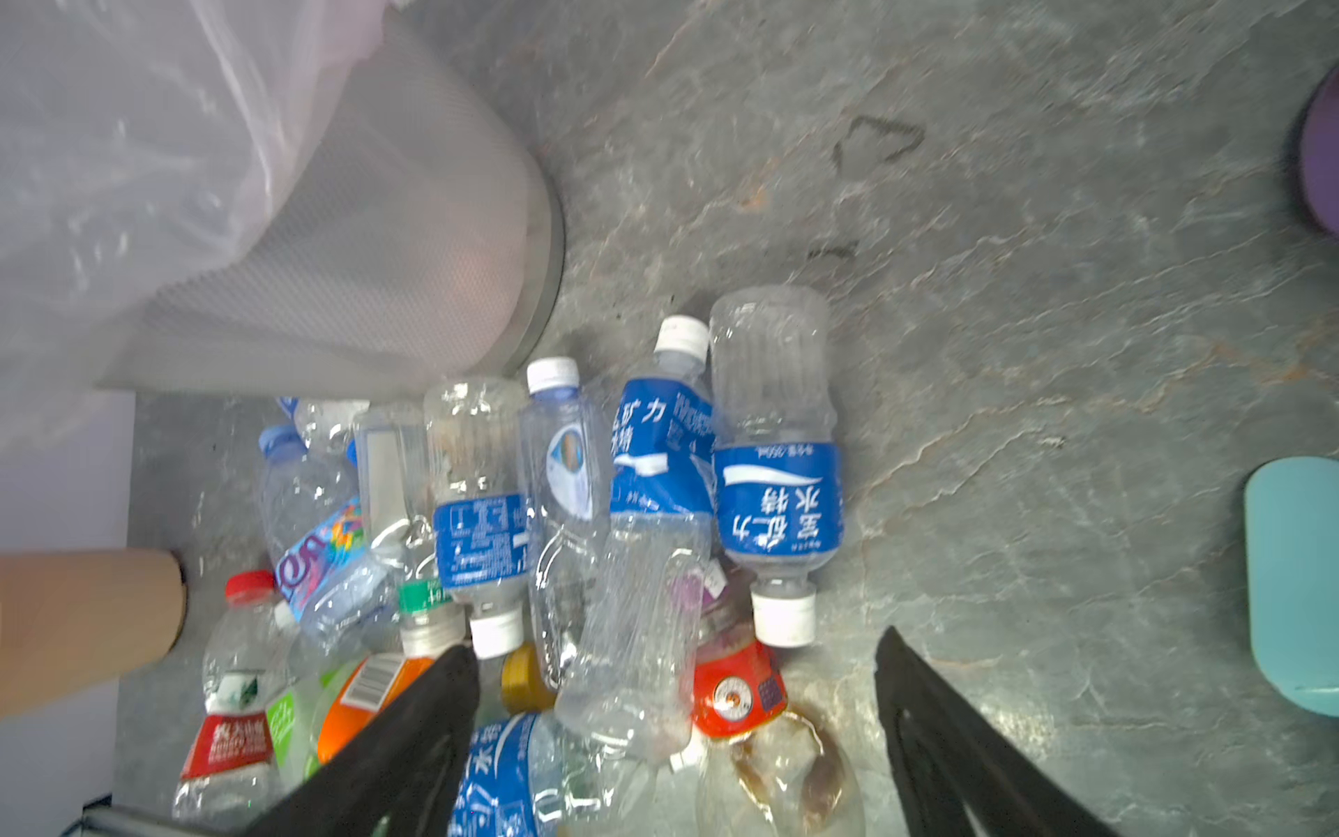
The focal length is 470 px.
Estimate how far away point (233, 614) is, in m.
0.417
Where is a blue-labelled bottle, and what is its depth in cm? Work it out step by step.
Pixel: (778, 460)
Endpoints: (715, 469), (839, 463)
Size in pixels = √((839 − 715)² + (469 − 463)²) = 124 px
True size ≈ 5.9 cm
Depth = focal length × true size ÷ size in pixels = 470 × 5.9 ÷ 124 = 22.4 cm
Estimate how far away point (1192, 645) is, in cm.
20.3
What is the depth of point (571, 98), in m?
0.365
